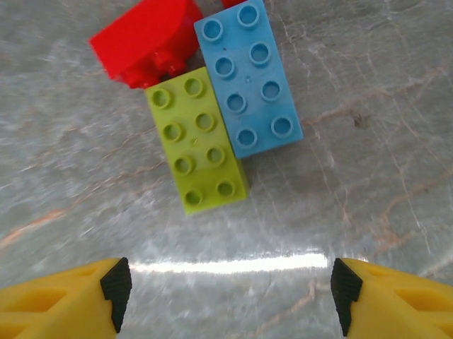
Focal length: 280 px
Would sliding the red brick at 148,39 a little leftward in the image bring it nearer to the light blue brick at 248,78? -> No
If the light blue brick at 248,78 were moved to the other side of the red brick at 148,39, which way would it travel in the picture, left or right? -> Left
